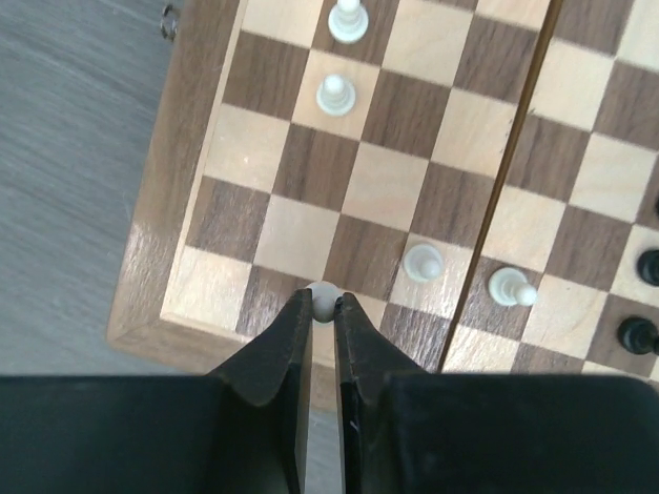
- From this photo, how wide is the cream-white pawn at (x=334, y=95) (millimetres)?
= 16
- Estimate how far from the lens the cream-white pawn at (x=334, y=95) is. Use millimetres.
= 181
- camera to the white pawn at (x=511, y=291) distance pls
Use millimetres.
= 177
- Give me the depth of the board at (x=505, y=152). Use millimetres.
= 186
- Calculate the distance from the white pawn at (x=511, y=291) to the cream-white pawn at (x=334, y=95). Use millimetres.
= 104
